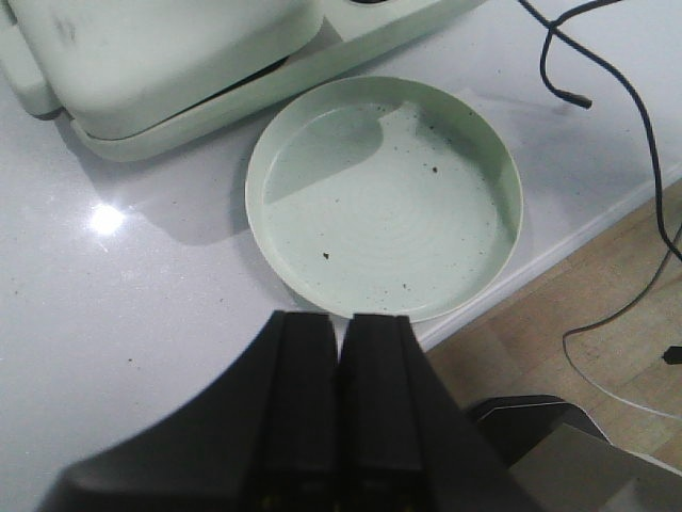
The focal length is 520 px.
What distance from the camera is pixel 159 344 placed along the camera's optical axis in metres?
0.325

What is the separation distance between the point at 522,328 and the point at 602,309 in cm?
18.3

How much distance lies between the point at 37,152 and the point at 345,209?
22.0 centimetres

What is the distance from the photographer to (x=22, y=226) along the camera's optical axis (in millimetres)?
350

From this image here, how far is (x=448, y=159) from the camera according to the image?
0.388 m

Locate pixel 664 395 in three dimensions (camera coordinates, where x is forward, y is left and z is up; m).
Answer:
(1.069, -0.650, -0.323)

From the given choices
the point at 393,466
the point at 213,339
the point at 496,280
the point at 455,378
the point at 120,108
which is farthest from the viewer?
the point at 455,378

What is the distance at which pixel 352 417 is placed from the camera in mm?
83

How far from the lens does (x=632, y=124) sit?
0.411 m

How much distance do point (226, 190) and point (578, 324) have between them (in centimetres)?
97.0

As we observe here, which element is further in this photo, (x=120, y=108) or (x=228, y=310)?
(x=228, y=310)

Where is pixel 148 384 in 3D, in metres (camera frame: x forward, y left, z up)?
(0.316, 0.115, -0.089)

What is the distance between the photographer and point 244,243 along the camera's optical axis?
0.355 metres

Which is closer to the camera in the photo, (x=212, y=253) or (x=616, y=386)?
(x=212, y=253)

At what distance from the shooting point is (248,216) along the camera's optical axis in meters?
0.336

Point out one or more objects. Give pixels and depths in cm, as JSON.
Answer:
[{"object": "pale green plate", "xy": [384, 196], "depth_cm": 37.3}]

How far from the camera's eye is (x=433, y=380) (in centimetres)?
9.2

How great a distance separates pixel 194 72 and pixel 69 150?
138 millimetres
